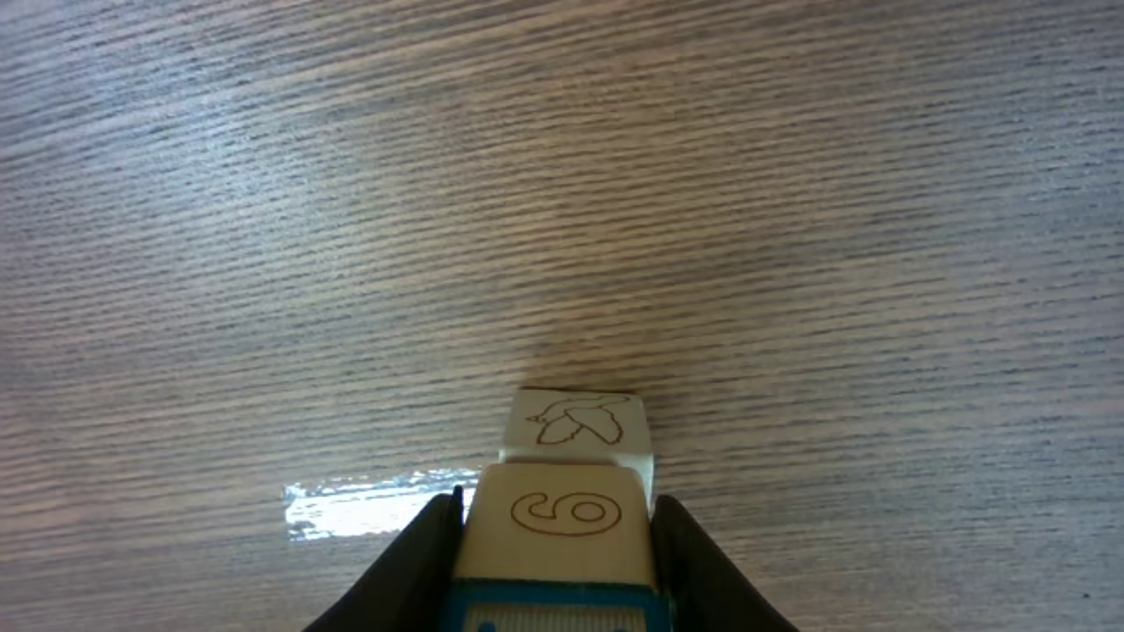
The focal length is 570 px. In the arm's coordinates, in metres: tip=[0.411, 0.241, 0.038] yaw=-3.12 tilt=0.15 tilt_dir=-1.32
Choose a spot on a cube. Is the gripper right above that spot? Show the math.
Cube: pixel (571, 427)
Where the gripper would land: (555, 523)
Error right in the picture ≈ 0.002 m
Error up in the picture ≈ 0.001 m
Picture right, in the arm's axes = (cos(yaw), sin(yaw)) = (cos(-3.12), sin(-3.12)) = (-1.000, -0.022)
Picture up, in the arm's axes = (-sin(yaw), cos(yaw)) = (0.022, -1.000)
Move = error right × picture right + error up × picture up = 0.002 × (-1.000, -0.022) + 0.001 × (0.022, -1.000) = (-0.002, -0.001) m
Goal = tip + move = (0.411, 0.241) + (-0.002, -0.001) = (0.409, 0.240) m
Length of the move = √((-0.002)² + (-0.001)²) = 0.002 m
Lined up (within 0.02 m)? 0.002 < 0.02, so yes
